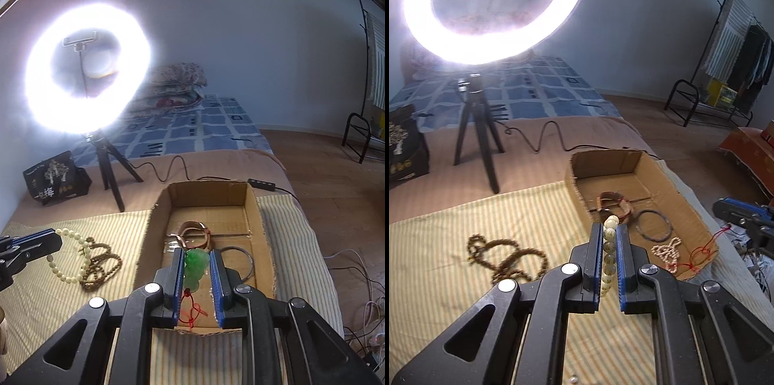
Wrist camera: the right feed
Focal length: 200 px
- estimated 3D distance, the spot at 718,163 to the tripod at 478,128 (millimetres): 1548
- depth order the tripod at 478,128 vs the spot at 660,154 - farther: spot at 660,154
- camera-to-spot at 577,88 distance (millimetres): 819
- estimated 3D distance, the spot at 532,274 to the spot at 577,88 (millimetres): 801
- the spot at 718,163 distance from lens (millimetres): 1266
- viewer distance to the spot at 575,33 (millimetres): 1206
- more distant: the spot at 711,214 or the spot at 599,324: spot at 711,214
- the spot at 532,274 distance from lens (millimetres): 257
